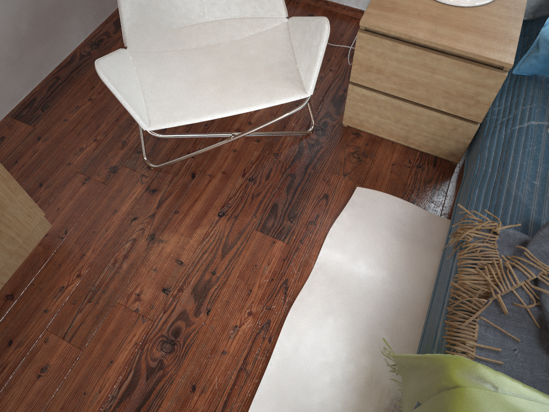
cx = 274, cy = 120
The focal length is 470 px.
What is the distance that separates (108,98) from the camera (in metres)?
1.87

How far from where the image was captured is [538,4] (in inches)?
67.1

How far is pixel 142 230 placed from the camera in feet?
4.98

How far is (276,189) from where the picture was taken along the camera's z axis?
1.60m

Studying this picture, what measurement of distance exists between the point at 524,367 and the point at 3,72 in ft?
6.07

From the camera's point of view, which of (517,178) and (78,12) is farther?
(78,12)

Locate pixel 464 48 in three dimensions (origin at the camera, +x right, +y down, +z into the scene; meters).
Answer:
(0.52, -0.20, 1.28)

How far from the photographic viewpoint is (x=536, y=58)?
1466 mm

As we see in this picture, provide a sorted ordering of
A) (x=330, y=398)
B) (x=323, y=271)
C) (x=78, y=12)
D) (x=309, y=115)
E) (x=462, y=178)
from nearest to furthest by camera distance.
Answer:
(x=330, y=398) → (x=323, y=271) → (x=462, y=178) → (x=309, y=115) → (x=78, y=12)

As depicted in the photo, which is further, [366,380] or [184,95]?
[184,95]

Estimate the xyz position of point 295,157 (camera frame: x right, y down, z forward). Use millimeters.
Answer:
(76, 133, 1681)

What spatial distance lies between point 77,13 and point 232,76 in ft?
2.93

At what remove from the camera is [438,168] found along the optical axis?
1648 millimetres

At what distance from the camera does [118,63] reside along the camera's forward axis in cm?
143

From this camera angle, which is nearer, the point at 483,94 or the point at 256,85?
the point at 483,94

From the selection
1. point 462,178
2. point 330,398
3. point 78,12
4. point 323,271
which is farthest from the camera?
point 78,12

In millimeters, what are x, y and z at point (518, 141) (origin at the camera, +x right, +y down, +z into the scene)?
(717, 61, 1374)

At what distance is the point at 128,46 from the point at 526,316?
1.38 meters

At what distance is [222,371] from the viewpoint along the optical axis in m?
1.26

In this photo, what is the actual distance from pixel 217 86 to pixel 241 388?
2.83ft

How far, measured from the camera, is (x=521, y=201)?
1240 mm

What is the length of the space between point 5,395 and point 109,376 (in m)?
0.27

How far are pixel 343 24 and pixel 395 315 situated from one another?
1262 mm
